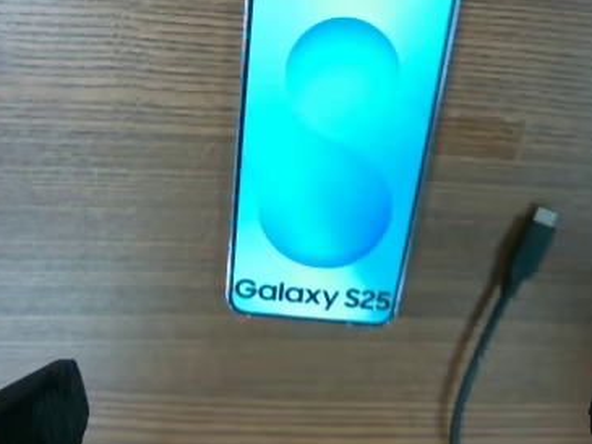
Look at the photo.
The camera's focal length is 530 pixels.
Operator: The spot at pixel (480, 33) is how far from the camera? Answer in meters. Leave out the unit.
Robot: 0.183
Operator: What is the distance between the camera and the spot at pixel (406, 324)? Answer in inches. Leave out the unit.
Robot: 9.1
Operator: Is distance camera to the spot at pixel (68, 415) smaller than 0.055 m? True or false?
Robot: False.
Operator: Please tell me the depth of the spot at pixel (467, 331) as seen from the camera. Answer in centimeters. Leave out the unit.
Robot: 23.4
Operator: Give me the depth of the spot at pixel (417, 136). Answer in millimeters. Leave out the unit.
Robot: 190
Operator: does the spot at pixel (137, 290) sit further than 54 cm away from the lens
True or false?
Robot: False.
